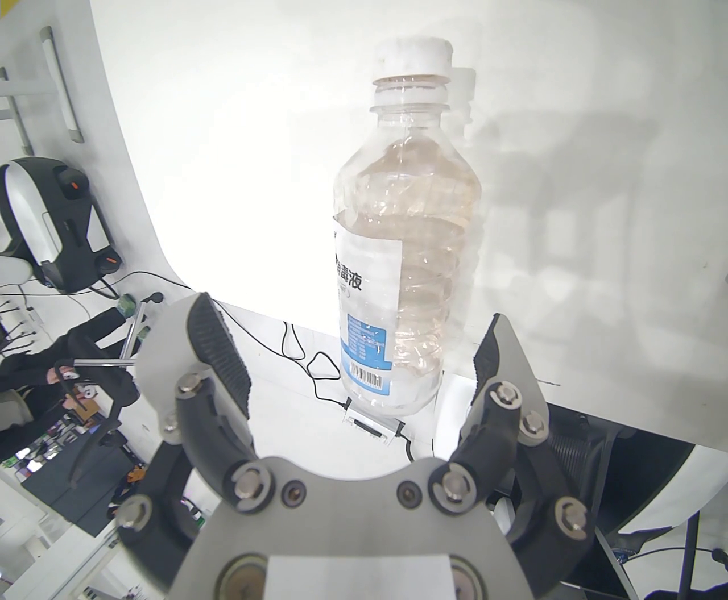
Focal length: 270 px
pixel (x=275, y=59) or pixel (x=290, y=202) farther away:
pixel (x=290, y=202)
pixel (x=85, y=203) camera depth (inches):
51
viewer distance to pixel (x=464, y=22) (inches):
4
z offset pixel (x=85, y=346) from pixel (x=197, y=19) (inches):
40
